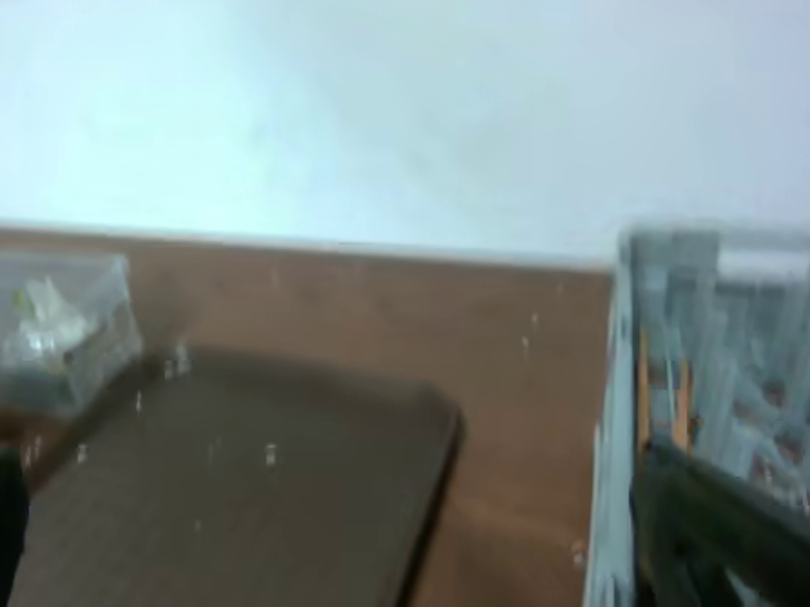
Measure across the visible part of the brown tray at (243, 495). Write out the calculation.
Actual size ≈ 29.4 cm
Opposite edges: (53, 478), (443, 478)
Apparent size = 443 - 53 = 390 px
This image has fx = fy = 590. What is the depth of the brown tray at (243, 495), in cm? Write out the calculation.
Depth = focal length · actual size / apparent size = 590 · 29.4 / 390 = 44.5 cm
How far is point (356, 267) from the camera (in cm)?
68.7
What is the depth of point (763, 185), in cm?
51.2
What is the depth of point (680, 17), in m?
0.48
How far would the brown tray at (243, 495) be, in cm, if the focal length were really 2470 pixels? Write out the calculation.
Depth = focal length · actual size / apparent size = 2470 · 29.4 / 390 = 186.2 cm
